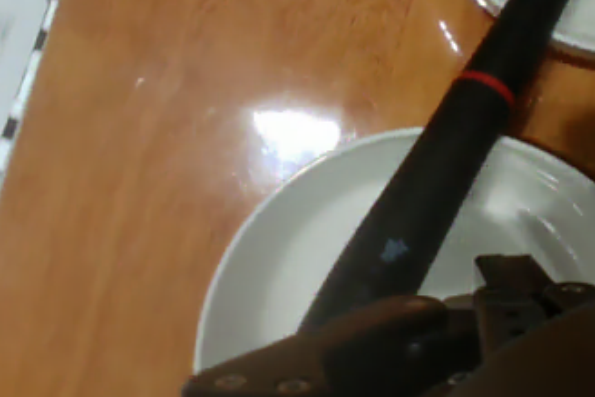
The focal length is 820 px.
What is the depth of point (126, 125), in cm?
39.7
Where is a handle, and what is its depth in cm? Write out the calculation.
Position in the image: (470, 131)
Endpoints: (448, 89), (505, 125)
Apparent size = √((505 - 448)² + (125 - 89)²) = 67 px
Real size ≈ 2.2 cm
Depth = focal length × real size / apparent size = 820 × 2.2 / 67 = 26.9 cm
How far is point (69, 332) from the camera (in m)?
0.388
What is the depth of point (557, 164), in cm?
30.1
